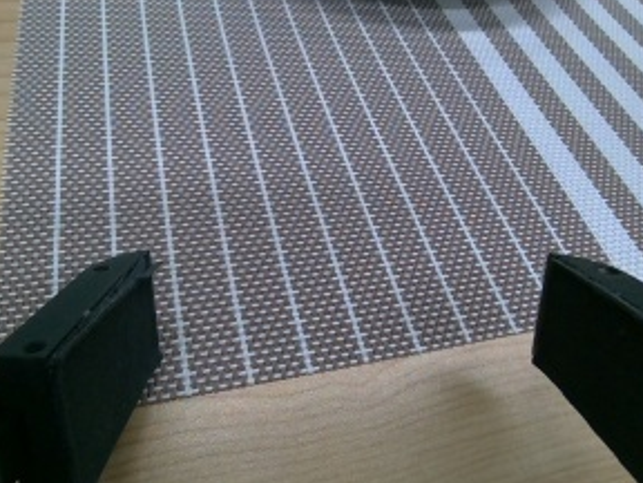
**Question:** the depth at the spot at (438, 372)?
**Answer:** 0.109 meters, roughly.

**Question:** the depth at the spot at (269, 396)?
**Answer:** 0.100 meters, roughly.

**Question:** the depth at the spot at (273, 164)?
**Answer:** 0.136 meters, roughly.

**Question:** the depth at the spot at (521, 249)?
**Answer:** 0.132 meters, roughly.

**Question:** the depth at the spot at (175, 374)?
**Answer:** 0.100 meters, roughly.

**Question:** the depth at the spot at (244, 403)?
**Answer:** 0.099 meters, roughly.

